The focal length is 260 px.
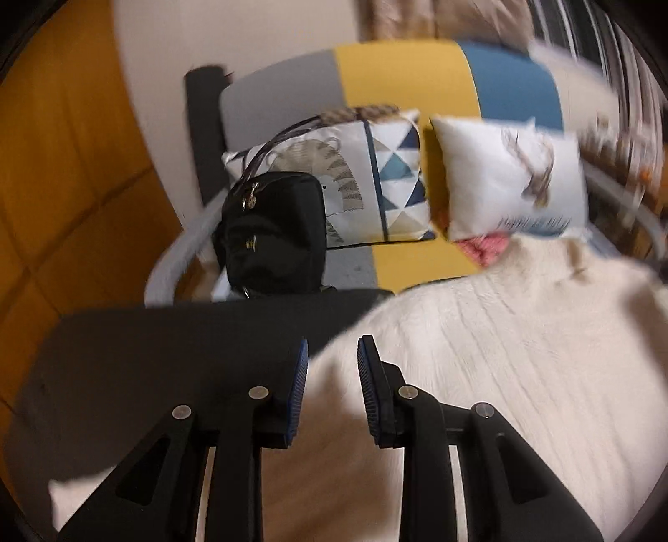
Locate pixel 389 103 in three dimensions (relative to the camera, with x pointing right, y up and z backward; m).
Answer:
(0.155, 0.450, -0.542)

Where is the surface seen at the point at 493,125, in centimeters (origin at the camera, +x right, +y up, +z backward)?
(42.6, 39.6, -47.9)

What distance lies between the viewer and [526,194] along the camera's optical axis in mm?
477

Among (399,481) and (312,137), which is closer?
(399,481)

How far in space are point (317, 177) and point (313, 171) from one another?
1.7 cm

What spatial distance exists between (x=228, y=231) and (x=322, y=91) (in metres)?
0.44

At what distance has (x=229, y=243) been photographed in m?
0.59

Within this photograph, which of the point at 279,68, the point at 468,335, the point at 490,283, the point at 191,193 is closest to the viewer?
the point at 468,335

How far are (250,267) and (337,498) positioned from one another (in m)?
0.50

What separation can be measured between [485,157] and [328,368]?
59.6 centimetres

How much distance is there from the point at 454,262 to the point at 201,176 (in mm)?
811

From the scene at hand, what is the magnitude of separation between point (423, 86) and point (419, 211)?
356 millimetres

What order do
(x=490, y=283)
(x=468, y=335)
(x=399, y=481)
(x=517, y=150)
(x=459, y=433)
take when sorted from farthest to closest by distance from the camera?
1. (x=517, y=150)
2. (x=490, y=283)
3. (x=468, y=335)
4. (x=399, y=481)
5. (x=459, y=433)

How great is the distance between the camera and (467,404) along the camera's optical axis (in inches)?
5.23

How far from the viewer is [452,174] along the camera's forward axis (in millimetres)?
540

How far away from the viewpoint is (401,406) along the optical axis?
0.244ft

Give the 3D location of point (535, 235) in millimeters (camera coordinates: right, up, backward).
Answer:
(561, 115, -530)

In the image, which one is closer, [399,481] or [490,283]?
[399,481]

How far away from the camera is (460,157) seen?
509mm

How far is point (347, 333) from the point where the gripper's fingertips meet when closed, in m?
0.06

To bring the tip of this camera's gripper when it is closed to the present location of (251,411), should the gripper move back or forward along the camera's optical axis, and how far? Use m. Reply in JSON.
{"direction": "back", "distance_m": 0.062}

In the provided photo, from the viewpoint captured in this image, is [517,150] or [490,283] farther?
[517,150]

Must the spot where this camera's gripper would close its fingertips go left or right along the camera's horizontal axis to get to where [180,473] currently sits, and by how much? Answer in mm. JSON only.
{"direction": "left", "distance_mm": 37}

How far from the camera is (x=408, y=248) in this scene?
0.61 meters

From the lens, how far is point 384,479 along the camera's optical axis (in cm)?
10.8

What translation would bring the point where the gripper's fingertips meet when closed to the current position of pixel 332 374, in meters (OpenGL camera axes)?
(0.002, -0.031, -0.037)

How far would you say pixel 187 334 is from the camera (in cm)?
25.3
